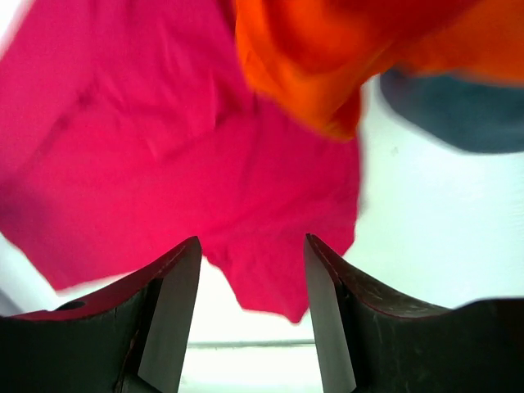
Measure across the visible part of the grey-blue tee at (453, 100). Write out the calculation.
True size ≈ 5.2 cm
Endpoints: (446, 143), (458, 77)
Apparent size = √((458 − 446)² + (143 − 77)²) = 67 px
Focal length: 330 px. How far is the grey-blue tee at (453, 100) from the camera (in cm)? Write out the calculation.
Depth = focal length × true size ÷ apparent size = 330 × 5.2 ÷ 67 = 25.6 cm
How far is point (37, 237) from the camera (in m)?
0.55
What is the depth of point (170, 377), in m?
0.10
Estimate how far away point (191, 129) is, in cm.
32.8
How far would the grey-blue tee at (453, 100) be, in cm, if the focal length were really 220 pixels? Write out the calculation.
Depth = focal length × true size ÷ apparent size = 220 × 5.2 ÷ 67 = 17.1 cm
